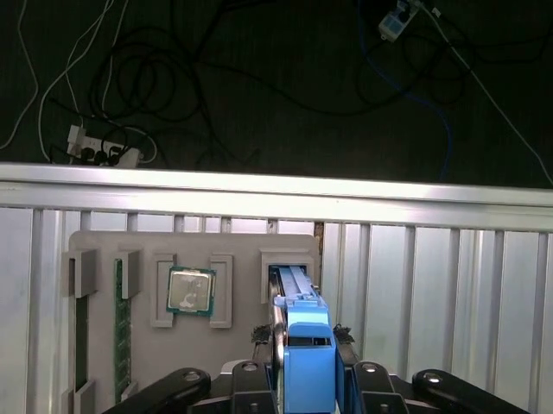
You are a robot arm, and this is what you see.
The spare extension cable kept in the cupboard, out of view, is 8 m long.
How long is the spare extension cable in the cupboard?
8 m
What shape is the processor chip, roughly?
Roughly square
Range to the green memory stick at <122, 329>, in centimetres? Answer in JSON.
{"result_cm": 26.4}
Could you work out the distance between the item at <308, 349> and the green memory stick at <122, 329>, in centimetres? Answer in JSON.
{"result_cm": 19.1}
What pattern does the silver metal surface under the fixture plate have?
Parallel grooves or ridges
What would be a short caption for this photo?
Robot gripper over a computer parts fixture
For a two-finger grasp, how wide is the processor chip at <191, 291>, in centimetres? Answer in JSON.
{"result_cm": 3.6}
